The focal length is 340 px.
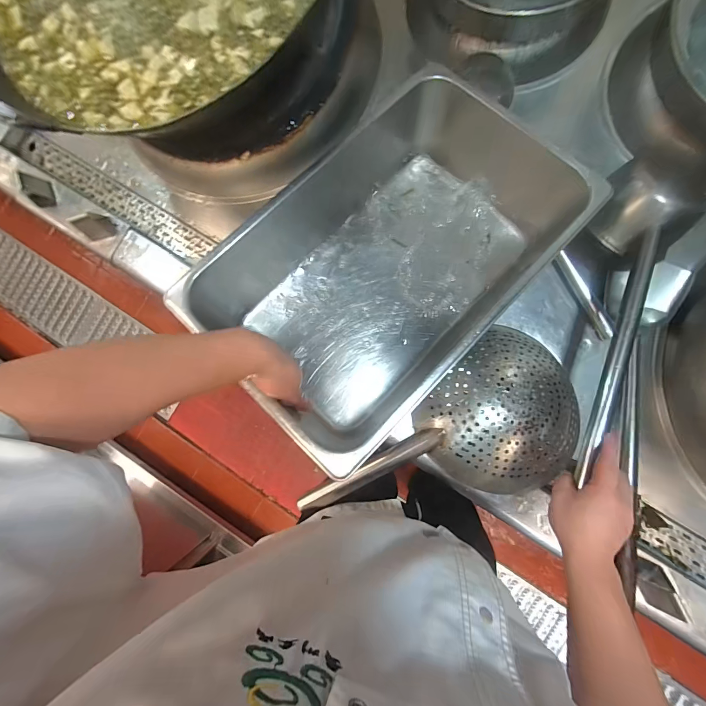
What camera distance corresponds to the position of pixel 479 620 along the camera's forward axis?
0.27 meters

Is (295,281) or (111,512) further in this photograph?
(295,281)

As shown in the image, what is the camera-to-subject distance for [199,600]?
0.600ft

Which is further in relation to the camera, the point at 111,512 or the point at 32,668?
the point at 111,512

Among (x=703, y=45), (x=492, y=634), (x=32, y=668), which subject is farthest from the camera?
(x=703, y=45)

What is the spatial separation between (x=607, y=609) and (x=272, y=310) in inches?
22.36

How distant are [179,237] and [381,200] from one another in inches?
15.95

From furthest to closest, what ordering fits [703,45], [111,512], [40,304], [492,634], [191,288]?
1. [40,304]
2. [703,45]
3. [191,288]
4. [492,634]
5. [111,512]

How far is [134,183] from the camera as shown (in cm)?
68.9

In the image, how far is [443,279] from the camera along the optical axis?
1.887ft

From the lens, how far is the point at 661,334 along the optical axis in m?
0.55

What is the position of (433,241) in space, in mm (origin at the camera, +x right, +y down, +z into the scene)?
(140, -194, 587)

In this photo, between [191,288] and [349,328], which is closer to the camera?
[191,288]

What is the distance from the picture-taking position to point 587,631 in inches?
13.64

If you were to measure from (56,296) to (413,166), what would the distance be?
1750mm

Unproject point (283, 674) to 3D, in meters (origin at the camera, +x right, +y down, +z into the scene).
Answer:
(-0.036, 0.165, 0.173)

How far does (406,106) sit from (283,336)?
0.39 metres

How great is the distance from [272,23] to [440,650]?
66.8 cm

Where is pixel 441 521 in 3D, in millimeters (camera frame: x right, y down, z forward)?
(252, 481, 963)

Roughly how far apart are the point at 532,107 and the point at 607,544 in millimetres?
708

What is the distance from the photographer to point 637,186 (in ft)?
1.54

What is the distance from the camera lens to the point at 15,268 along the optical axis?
1586 millimetres

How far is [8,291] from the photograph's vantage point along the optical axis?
1.59 metres
